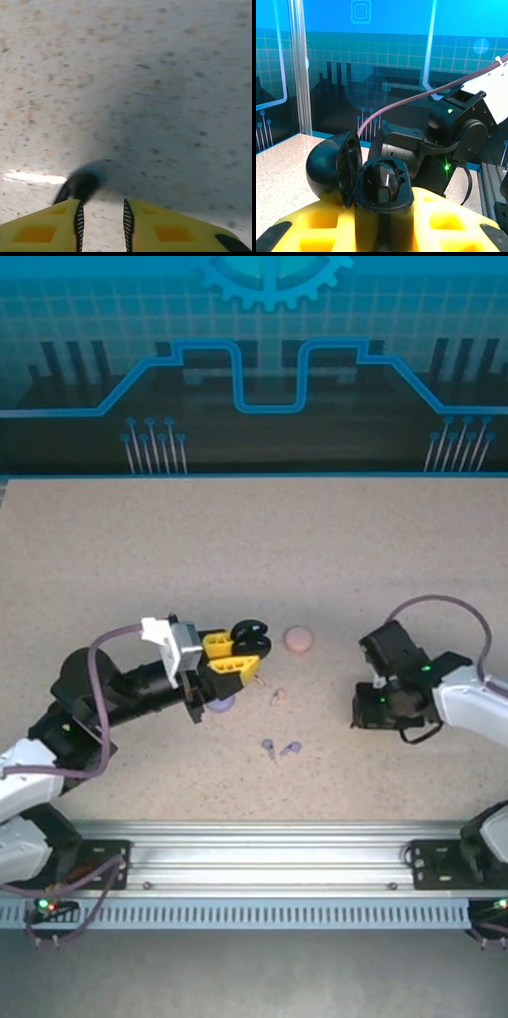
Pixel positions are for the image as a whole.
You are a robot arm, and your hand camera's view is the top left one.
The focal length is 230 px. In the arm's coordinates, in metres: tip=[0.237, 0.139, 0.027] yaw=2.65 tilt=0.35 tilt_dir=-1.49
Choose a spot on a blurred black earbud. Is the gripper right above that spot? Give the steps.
Blurred black earbud: at (81, 184)
Going straight down, the gripper lands at: (110, 191)
Error right in the image ≈ -0.012 m
Error up in the image ≈ 0.004 m
Image right, in the arm's axes = (cos(yaw), sin(yaw)) = (cos(2.65), sin(2.65)) = (-0.882, 0.472)
Image up, in the arm's axes = (-sin(yaw), cos(yaw)) = (-0.472, -0.882)
Move = error right · image right + error up · image up = -0.012 · (-0.882, 0.472) + 0.004 · (-0.472, -0.882) = (0.009, -0.009) m
New position = tip + move = (0.237, 0.139) + (0.009, -0.009) = (0.246, 0.130) m
Length of the move = √(0.009² + (-0.009)²) = 0.013 m
Lined up (within 0.02 m)? 0.013 < 0.02, so yes
